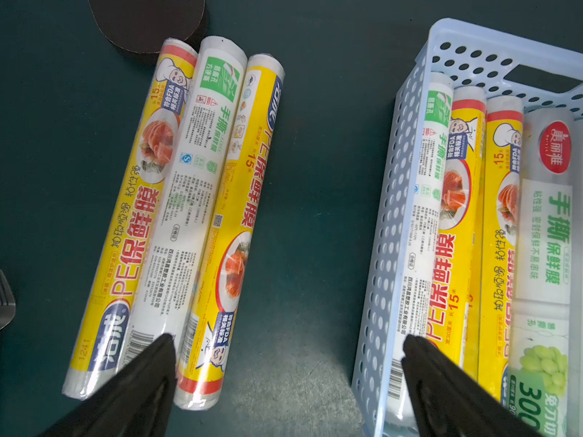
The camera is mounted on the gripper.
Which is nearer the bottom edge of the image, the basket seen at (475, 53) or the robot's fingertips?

the robot's fingertips

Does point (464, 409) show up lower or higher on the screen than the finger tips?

lower

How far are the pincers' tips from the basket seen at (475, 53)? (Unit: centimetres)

27.2

